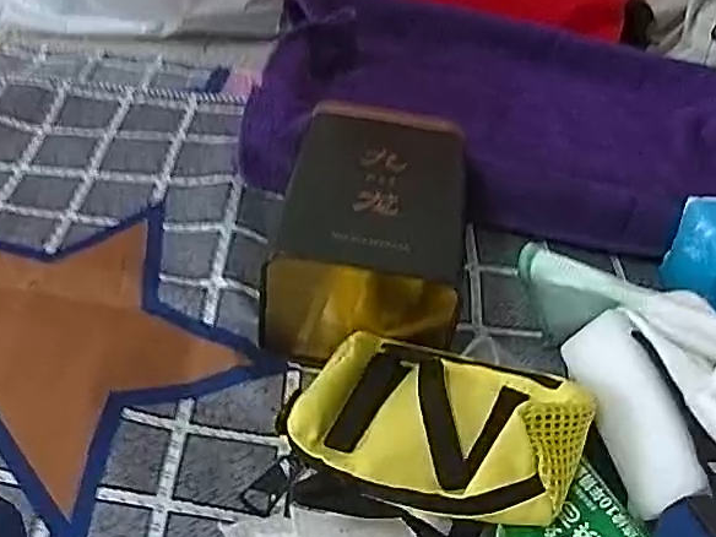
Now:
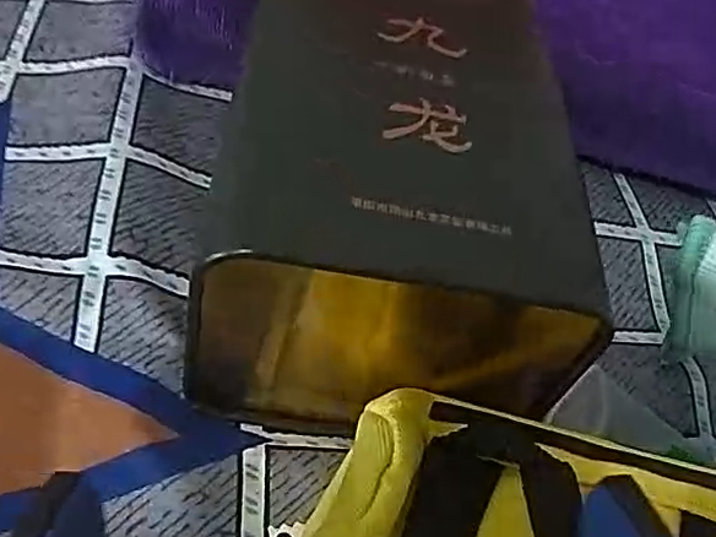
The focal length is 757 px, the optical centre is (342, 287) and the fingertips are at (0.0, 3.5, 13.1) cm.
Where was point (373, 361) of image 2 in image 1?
[354, 322]
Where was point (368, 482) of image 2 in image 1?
[340, 365]
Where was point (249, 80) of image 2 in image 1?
[294, 185]
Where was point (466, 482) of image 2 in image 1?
[391, 370]
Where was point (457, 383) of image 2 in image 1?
[399, 334]
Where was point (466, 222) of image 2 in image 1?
[386, 243]
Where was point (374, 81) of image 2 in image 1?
[353, 183]
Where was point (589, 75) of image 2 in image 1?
[512, 178]
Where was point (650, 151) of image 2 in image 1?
[563, 225]
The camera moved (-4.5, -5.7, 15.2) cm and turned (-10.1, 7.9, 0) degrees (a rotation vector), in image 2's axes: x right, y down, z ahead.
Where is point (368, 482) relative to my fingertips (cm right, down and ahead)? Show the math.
In image 1: (340, 365)
Lens distortion: small
Corrected for the turn = (340, 365) rotated by (10.1, -7.9, 0) degrees = (235, 231)
Parallax in y = 231 − 482 = -251 px
Pixels from centre = 231 − 287 = -56 px
Depth = (focal length × move down − pixels from centre × move ahead) ÷ parallax = (757 × (-5.7) − (-56) × 15.2) ÷ (-251) = (-4314.9 − (-851.2)) ÷ (-251) = -3463.7 ÷ (-251) = 13.8 cm
Right of the camera = (x − centre x) × depth ÷ focal length = (368 − 342) × 13.8 ÷ 757 = 0.5 cm
Down from the camera = (y − centre y) × depth ÷ focal length = (482 − 287) × 13.8 ÷ 757 = 3.6 cm
From the fingertips = (right, down, depth) − fingertips = (0.5, 3.6, 13.8) − (0.0, 3.5, 13.1) = (0.5, 0.1, 0.7) cm
Is that point where the fingertips would close? maybe
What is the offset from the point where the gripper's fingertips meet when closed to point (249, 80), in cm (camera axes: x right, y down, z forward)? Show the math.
In image 1: (294, 185)
Lens distortion: small
Corrected for the turn = (294, 185) rotated by (10.1, -7.9, 0) degrees = (183, 41)
Parallax in x = 183 − 249 = -66 px
Pixels from centre = 183 − 342 = -159 px
Depth = (focal length × move right − pixels from centre × move ahead) ÷ parallax = (757 × (-4.5) − (-159) × 15.2) ÷ (-66) = (-3406.5 − (-2416.8)) ÷ (-66) = -989.7 ÷ (-66) = 15.0 cm
Right of the camera = (x − centre x) × depth ÷ focal length = (249 − 342) × 15.0 ÷ 757 = -1.8 cm
Down from the camera = (y − centre y) × depth ÷ focal length = (80 − 287) × 15.0 ÷ 757 = -4.1 cm
From the fingertips = (right, down, depth) − fingertips = (-1.8, -4.1, 15.0) − (0.0, 3.5, 13.1) = (-1.8, -7.6, 1.9) cm
Is that point where the fingertips would close? no
